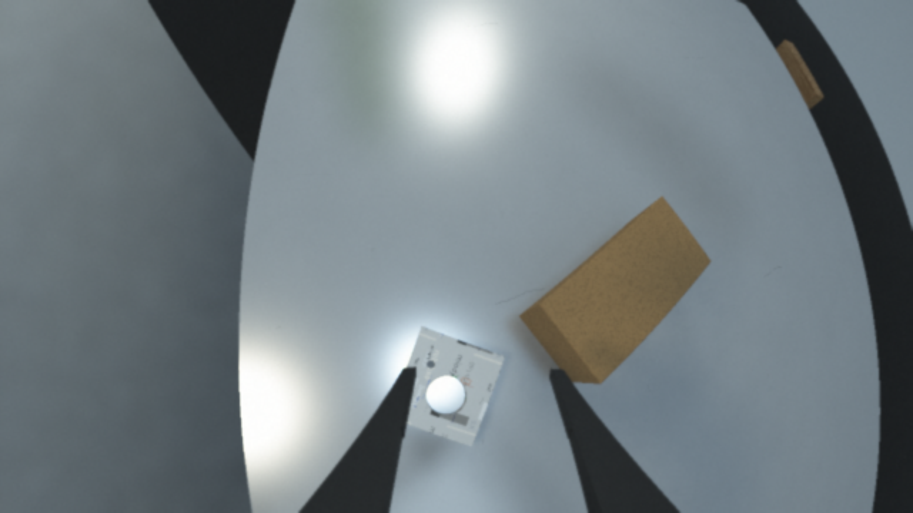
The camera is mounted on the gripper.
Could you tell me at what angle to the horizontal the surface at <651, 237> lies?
Approx. 0 degrees
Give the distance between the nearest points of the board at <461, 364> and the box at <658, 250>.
Approx. 3.0 centimetres
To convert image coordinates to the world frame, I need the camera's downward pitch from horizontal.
Approx. 73 degrees
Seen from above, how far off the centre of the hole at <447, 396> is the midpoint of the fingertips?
Approx. 2.1 centimetres
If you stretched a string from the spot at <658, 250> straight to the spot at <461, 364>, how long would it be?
Approx. 16.7 centimetres
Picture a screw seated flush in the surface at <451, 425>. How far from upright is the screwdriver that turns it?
Approx. 0 degrees
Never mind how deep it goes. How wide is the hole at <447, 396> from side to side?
Approx. 2.8 centimetres
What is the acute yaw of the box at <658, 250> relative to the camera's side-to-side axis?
Approx. 37 degrees
